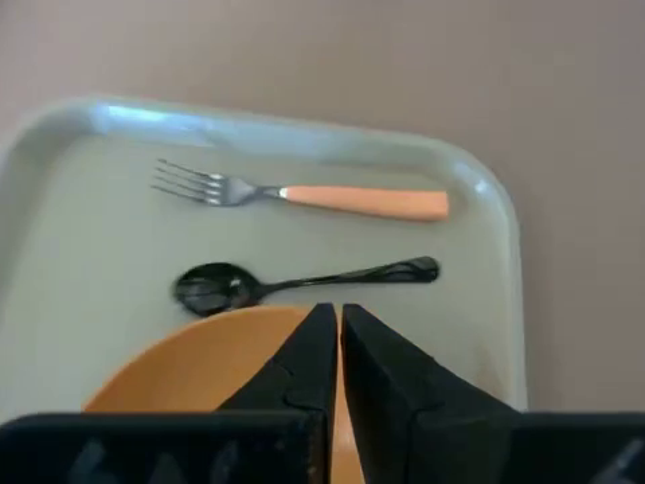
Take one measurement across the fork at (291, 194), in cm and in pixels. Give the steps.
Real size: about 21.2 cm
Edges: (157, 179), (448, 212)
Size in pixels = sqrt((448 - 157)^2 + (212 - 179)^2) = 293 px
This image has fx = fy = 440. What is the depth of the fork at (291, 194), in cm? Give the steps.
Distance = focal length * real size / size in pixels = 440 * 21.2 / 293 = 31.8 cm
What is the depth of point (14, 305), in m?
0.29
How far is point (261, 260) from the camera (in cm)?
30.0
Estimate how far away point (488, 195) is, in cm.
31.8
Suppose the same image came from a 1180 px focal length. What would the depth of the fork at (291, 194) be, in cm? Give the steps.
Distance = focal length * real size / size in pixels = 1180 * 21.2 / 293 = 85.4 cm
